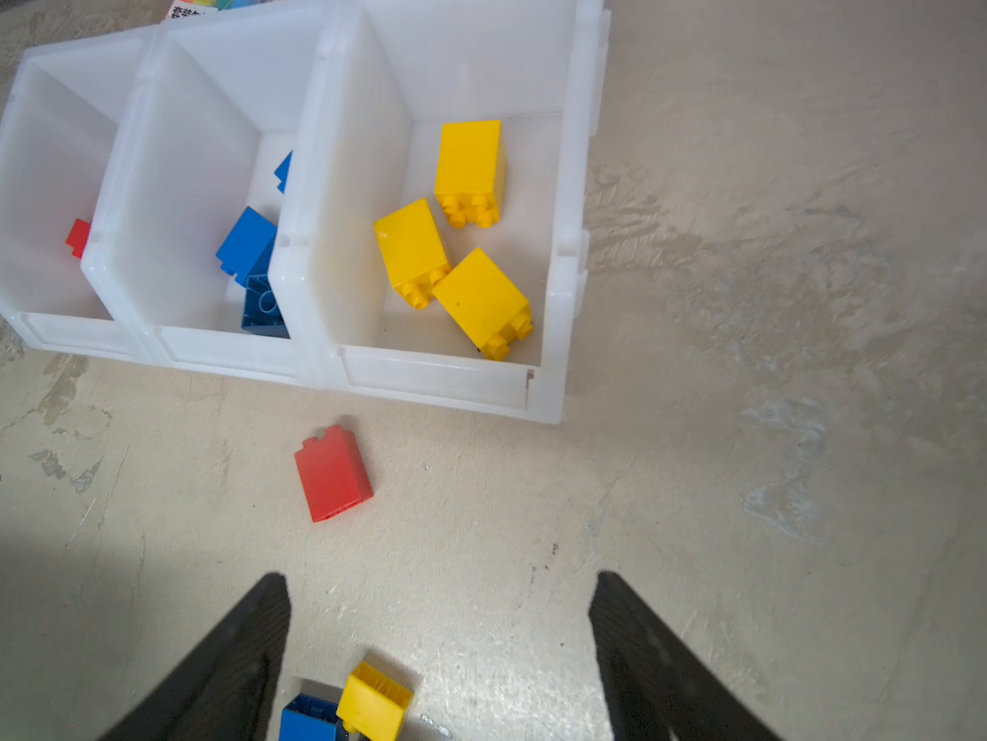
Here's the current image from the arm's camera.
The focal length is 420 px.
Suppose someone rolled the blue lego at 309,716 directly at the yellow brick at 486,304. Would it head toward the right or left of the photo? right
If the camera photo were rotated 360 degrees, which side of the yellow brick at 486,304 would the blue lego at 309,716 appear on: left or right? left
